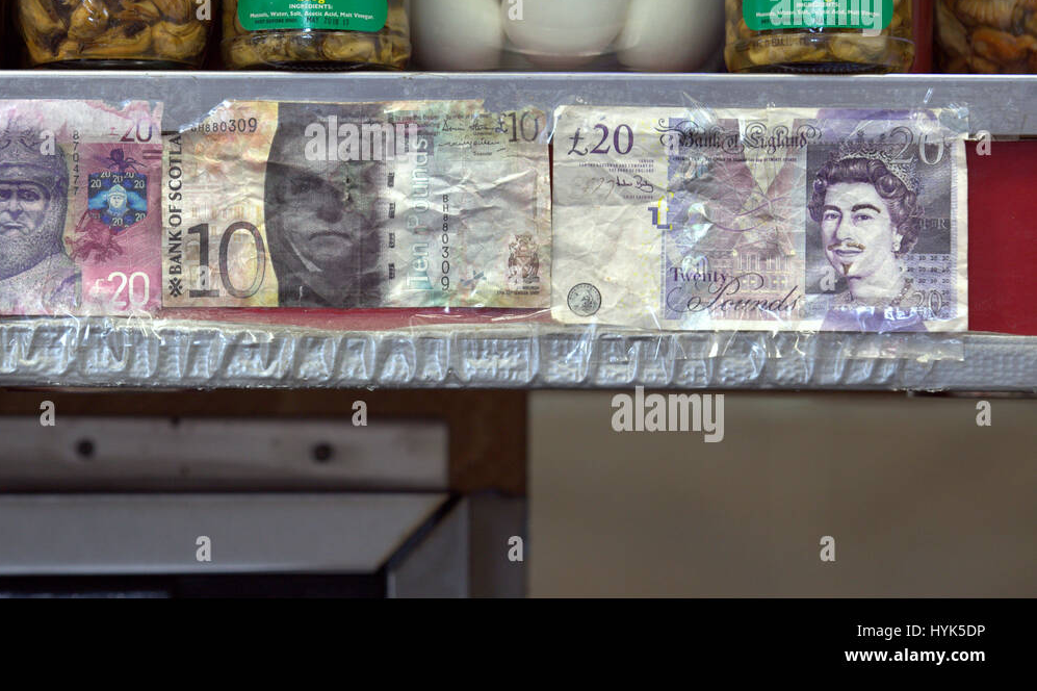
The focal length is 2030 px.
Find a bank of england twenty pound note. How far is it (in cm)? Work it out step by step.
Position in the image: (760, 221)
Opposite edges: (558, 216), (963, 225)
Span in the image = √((963 − 558)² + (225 − 216)²) = 405 px
True span ≈ 15.2 cm
Depth = focal length × true span ÷ span in the image = 2030 × 15.2 ÷ 405 = 76.2 cm
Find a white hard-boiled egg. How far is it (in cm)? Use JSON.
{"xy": [567, 0], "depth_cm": 76.7}
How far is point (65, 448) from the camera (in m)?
0.989
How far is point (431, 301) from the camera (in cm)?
76.0
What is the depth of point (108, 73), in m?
0.757
